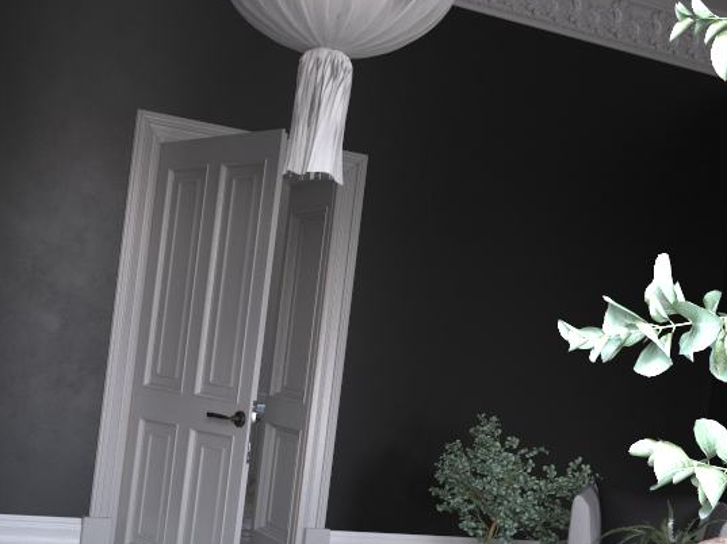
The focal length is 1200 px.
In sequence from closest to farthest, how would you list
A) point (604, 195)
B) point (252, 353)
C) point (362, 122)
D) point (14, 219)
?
point (252, 353) < point (14, 219) < point (362, 122) < point (604, 195)

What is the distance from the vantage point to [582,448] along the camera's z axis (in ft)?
25.5

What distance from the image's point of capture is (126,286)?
21.0ft

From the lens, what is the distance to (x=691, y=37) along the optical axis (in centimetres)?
813

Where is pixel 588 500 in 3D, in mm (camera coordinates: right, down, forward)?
(1127, 1144, 5987)

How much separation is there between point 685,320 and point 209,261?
3.65 meters

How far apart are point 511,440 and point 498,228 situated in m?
1.38

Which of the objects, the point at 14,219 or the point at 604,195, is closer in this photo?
the point at 14,219

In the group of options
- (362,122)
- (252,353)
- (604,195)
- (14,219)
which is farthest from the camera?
(604,195)

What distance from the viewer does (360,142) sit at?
23.2ft

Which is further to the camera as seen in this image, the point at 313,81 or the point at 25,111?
the point at 25,111

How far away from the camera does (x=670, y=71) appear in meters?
8.11

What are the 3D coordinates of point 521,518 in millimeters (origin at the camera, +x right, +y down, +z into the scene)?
(852, 1329, 6406)

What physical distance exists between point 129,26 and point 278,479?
2.80 m

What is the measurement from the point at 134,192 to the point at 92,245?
0.36 m

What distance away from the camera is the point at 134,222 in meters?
6.42

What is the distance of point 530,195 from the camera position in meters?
7.59

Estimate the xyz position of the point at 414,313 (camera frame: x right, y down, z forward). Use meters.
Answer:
(0.31, 0.25, 7.22)

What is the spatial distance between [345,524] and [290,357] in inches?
42.8

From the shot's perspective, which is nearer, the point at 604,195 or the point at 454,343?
the point at 454,343

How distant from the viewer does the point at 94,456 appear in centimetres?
633

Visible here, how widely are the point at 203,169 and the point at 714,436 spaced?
5706mm

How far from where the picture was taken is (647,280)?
8.01 metres
